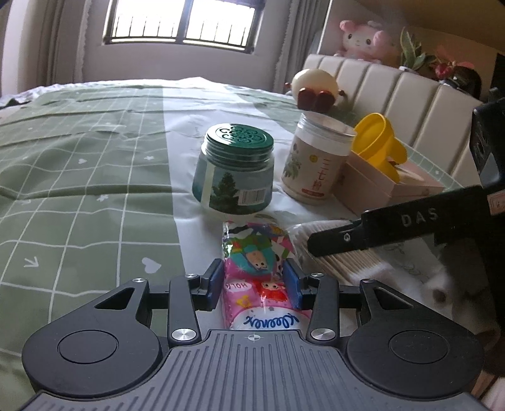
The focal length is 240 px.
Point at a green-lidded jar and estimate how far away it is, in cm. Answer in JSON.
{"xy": [235, 171], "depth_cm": 20.6}
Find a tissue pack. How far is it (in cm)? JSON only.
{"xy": [257, 269], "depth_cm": 14.2}
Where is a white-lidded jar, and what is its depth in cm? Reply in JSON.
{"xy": [319, 161], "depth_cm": 26.5}
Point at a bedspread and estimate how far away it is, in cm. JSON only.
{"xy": [79, 190], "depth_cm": 20.7}
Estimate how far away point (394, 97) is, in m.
0.759
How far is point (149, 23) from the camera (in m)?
1.462
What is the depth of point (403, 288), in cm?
19.1
